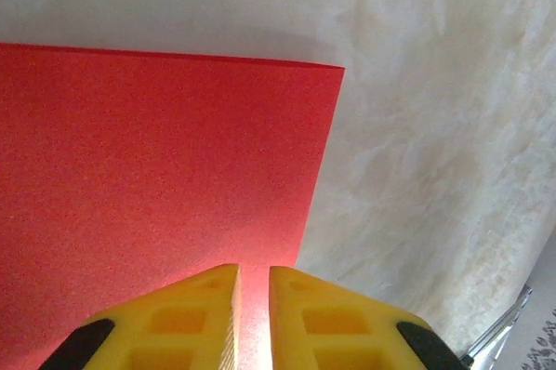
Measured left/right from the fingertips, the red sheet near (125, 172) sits 30 millimeters to the left.
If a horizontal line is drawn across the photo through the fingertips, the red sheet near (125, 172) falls above it.
